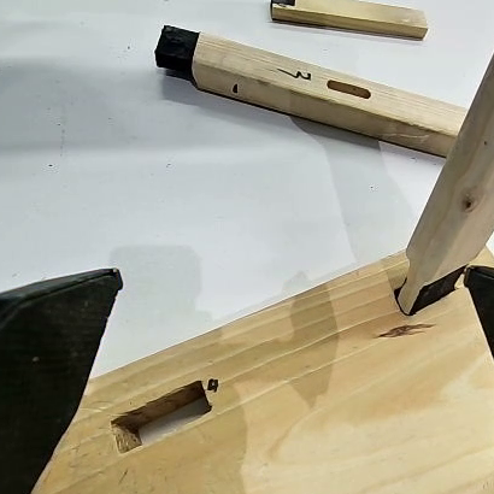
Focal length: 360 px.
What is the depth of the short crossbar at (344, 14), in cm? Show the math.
True size ≈ 13.5 cm
Edge pixels: (270, 4), (426, 25)
Apparent size = √((426 - 270)² + (25 - 4)²) = 157 px
Depth = focal length · true size / apparent size = 360 · 13.5 / 157 = 31.0 cm
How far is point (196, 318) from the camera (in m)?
0.19
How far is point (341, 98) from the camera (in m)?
0.24
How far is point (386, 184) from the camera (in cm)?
24.7
